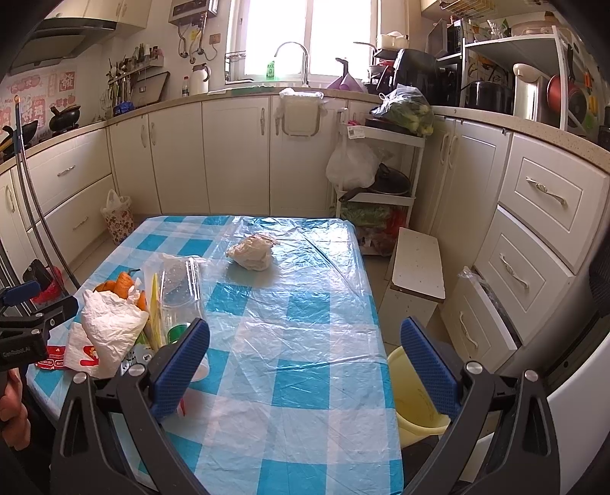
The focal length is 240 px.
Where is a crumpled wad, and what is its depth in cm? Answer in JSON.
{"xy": [252, 251], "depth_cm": 35.1}
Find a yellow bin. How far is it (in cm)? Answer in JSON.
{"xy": [414, 396], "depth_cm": 50.6}
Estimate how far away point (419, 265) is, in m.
0.678
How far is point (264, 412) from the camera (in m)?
0.183
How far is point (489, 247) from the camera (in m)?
0.534
